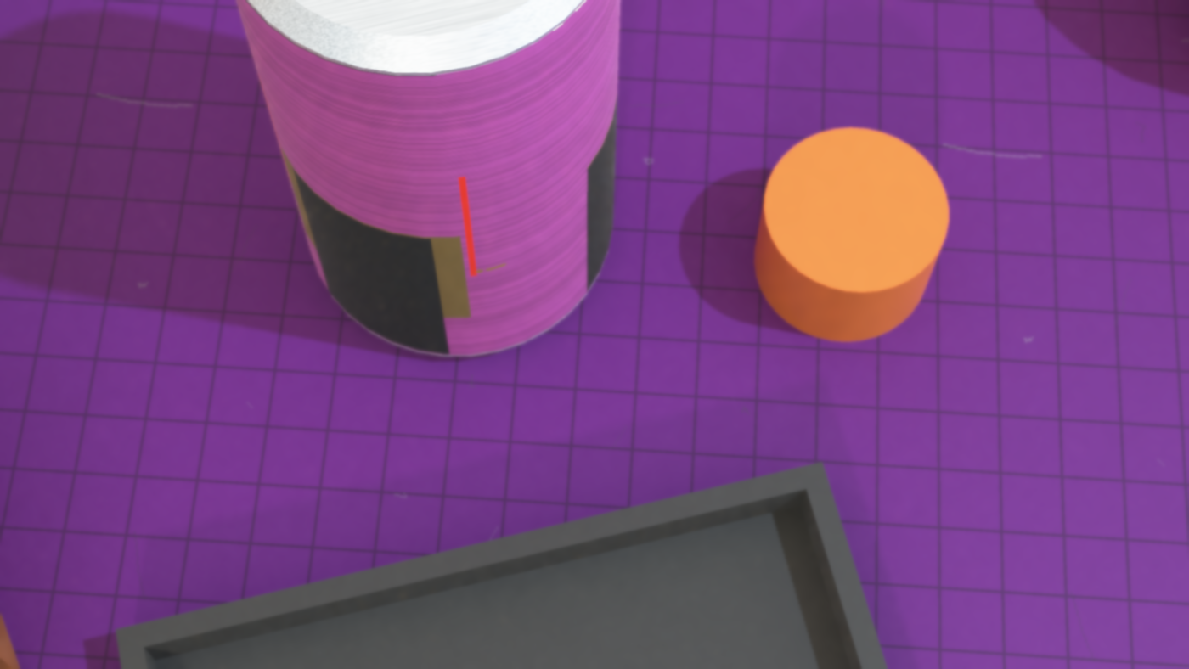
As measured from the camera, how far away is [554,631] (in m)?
0.380

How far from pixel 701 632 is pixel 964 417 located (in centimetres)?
7.4

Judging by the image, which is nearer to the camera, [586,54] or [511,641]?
[586,54]

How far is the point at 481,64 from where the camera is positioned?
11.79 inches

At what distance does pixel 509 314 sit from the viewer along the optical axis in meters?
0.388

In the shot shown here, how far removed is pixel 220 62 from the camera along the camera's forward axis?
435mm

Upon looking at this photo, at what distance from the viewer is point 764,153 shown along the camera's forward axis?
42.7 centimetres

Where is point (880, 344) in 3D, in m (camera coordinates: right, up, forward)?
(0.061, -0.002, 0.409)

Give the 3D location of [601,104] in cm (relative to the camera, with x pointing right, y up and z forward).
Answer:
(0.1, 4.1, 34.4)

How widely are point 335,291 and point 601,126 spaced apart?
7.9 centimetres

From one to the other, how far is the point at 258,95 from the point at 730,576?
0.153m

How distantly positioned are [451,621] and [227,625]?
0.144 feet

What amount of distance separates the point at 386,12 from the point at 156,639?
0.458 feet

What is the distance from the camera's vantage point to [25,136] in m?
0.428

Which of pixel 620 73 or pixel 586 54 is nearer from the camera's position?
pixel 586 54

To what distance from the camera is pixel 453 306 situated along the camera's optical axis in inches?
14.91

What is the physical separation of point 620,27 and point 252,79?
8.4 cm

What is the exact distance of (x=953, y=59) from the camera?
1.433 feet

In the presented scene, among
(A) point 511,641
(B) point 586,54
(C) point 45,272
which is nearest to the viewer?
(B) point 586,54

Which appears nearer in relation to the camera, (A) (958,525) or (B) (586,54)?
(B) (586,54)

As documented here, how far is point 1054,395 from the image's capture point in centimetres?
40.4

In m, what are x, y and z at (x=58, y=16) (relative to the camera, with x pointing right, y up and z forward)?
(-0.123, 0.073, 0.440)

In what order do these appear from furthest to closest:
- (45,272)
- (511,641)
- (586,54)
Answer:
(45,272)
(511,641)
(586,54)
